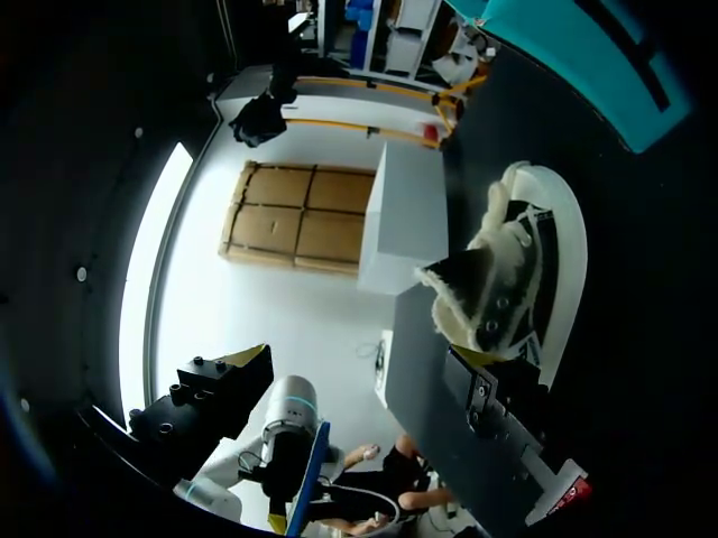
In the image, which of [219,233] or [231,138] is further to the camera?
[231,138]

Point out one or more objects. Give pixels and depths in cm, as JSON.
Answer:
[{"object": "shoe", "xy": [507, 275], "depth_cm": 14.6}]

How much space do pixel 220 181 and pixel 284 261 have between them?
3.455 ft

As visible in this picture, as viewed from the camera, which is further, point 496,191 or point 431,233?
point 431,233

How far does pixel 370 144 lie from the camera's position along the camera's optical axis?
1.894 m

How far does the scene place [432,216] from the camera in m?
0.453

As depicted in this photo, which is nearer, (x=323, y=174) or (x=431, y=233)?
(x=431, y=233)

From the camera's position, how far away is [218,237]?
161.0cm

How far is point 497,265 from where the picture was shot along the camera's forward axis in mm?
149

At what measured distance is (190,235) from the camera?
1595 millimetres

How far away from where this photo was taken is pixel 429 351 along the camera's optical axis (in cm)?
45.0

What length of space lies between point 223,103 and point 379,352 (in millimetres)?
2813

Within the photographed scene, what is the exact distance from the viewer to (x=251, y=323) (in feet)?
4.891

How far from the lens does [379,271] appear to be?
0.532m

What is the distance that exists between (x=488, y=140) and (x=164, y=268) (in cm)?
224.0

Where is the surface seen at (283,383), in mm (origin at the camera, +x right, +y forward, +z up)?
(-164, 439, -249)

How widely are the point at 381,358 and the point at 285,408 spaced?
1.162 metres

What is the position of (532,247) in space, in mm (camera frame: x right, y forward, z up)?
(130, 145, 14)
